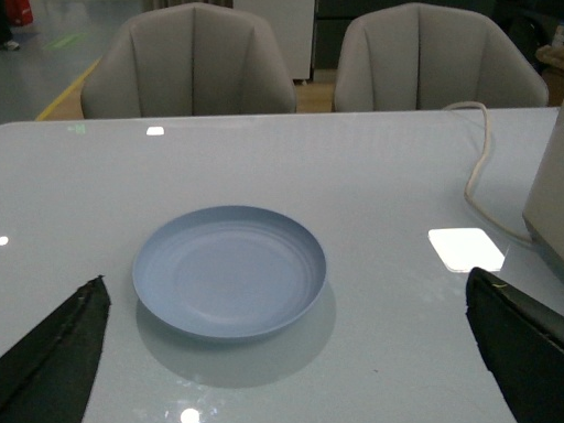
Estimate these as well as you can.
[request] Give the distance from the end effector fingertips to the plate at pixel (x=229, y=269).
a) 378 mm b) 962 mm c) 603 mm
[reply] a) 378 mm
